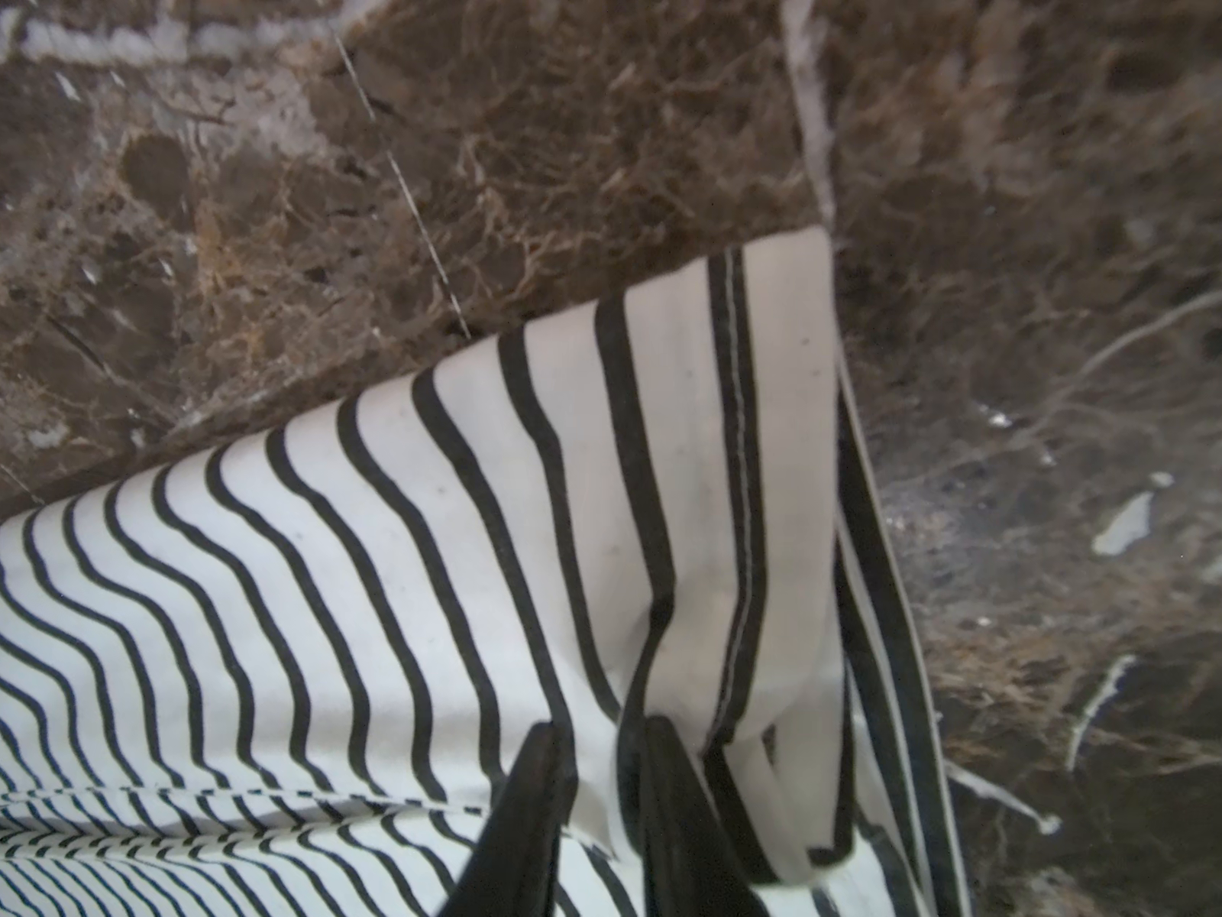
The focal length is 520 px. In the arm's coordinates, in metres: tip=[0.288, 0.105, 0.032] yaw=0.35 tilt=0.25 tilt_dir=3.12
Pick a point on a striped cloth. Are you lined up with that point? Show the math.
Striped cloth: at (212, 685)
Going straight down, the gripper lands at: (614, 705)
Offset right in the image ≈ -0.114 m
Offset up in the image ≈ -0.027 m, ignoring height (the point only appears above the landing spot because of the viewpoint)
Image right, in the arm's axes = (cos(yaw), sin(yaw)) = (cos(0.35), sin(0.35)) = (0.939, 0.343)
Image up, in the arm's axes = (-sin(yaw), cos(yaw)) = (-0.343, 0.939)
Move = offset right × image right + offset up × image up = -0.114 × (0.939, 0.343) + (-0.027) × (-0.343, 0.939) = (-0.098, -0.064) m
Goal = tip + move = (0.288, 0.105) + (-0.098, -0.064) = (0.190, 0.041) m
Distance to move = √((-0.098)² + (-0.064)²) = 0.117 m
Lined up (within 0.02 m)? 0.117 ≥ 0.02, so no
